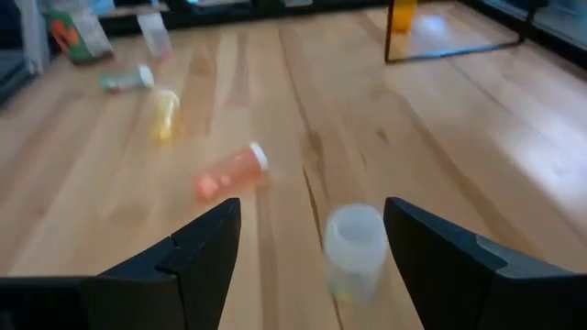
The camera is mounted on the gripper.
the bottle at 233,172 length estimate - 6.5 cm
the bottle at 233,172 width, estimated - 2.6 cm
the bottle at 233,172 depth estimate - 25.3 cm
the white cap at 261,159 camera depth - 25.5 cm
